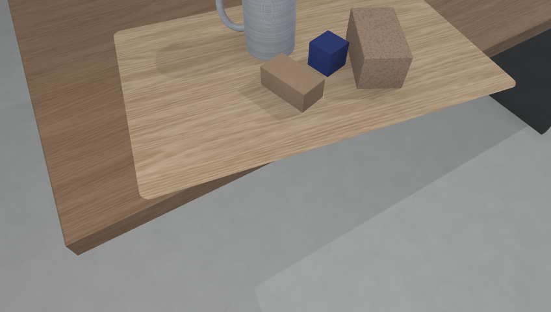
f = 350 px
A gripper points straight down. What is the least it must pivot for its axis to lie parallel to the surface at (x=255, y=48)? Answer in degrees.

Around 0 deg

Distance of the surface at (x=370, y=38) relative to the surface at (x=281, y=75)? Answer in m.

Around 0.123 metres

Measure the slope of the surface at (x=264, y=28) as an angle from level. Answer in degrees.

Around 90 deg

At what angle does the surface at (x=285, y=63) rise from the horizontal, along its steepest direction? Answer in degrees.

Around 0 deg

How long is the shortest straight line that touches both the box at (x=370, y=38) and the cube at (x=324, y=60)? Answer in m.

Around 0.008 metres

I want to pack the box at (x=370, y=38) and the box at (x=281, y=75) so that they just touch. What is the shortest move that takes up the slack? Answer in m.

Around 0.048 metres

